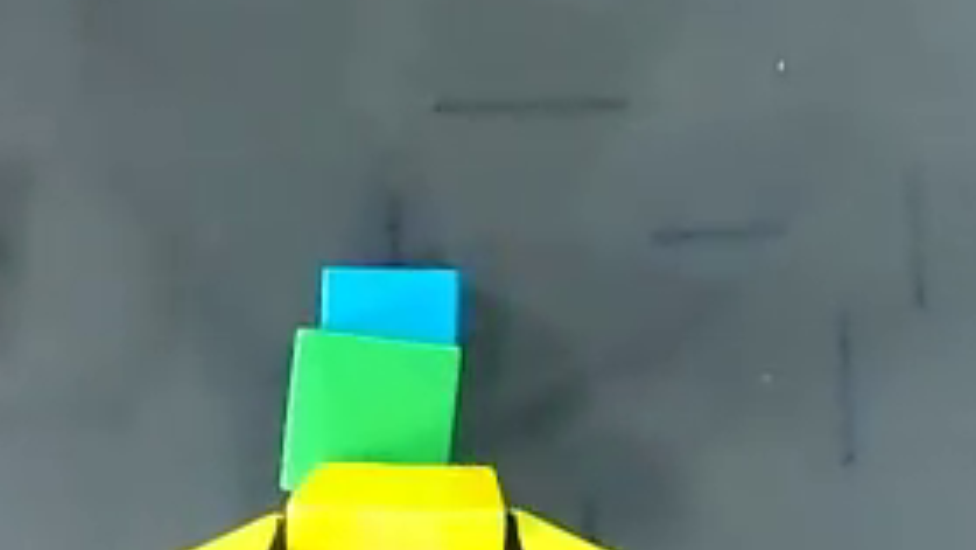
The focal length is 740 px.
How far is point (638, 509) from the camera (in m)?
0.185
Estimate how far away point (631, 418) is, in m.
0.187
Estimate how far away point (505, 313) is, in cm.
18.8
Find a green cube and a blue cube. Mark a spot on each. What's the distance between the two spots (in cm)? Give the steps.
Green cube: at (372, 401), depth ≈ 12.9 cm
Blue cube: at (365, 299), depth ≈ 15.8 cm
Offset in the image plane ≈ 1.7 cm
Depth offset = 15.8 - 12.9 = 2.9 cm
Total distance = √(offset in the image plane² + depth offset²) = √(1.7² + 2.9²) = 3.4 cm
